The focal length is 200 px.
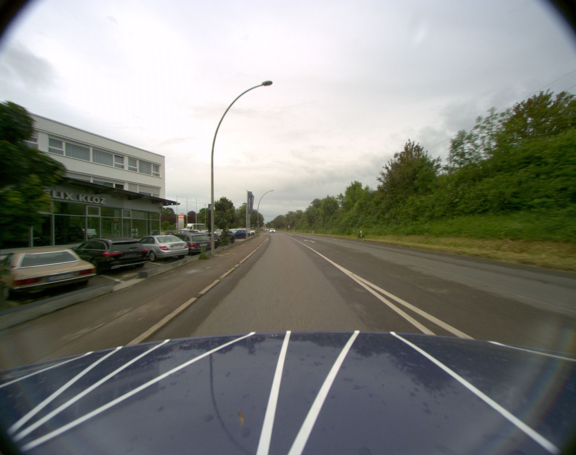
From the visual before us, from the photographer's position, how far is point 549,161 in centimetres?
975

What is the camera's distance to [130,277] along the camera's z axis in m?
8.43

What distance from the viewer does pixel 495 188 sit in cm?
1138

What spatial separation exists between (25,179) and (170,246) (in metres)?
6.56

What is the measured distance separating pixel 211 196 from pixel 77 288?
661 cm

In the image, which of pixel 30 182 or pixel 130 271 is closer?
pixel 30 182

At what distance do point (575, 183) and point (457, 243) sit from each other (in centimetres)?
483

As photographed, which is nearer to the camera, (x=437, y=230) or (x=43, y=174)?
(x=43, y=174)

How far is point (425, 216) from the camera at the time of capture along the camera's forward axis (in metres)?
16.9

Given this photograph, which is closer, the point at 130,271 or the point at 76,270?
the point at 76,270

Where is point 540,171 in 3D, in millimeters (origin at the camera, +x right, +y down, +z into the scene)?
(12469, -2876, 10033)

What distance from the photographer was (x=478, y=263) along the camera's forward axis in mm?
8258

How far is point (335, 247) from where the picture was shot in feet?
52.7

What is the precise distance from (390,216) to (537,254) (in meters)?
14.3

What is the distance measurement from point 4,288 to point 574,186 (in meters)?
19.6

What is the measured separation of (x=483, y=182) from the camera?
1195cm

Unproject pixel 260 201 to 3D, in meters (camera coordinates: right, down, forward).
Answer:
(-6.27, -6.21, 44.26)

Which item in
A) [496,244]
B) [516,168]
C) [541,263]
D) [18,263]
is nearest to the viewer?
[18,263]

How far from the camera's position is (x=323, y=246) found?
17295 millimetres

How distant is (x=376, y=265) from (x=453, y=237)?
784 centimetres

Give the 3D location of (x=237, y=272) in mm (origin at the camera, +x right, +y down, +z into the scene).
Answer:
(-2066, 1702, 8050)

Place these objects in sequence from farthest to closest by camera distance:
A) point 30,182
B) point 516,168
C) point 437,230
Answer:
point 437,230 > point 516,168 > point 30,182

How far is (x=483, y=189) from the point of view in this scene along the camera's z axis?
11846 millimetres
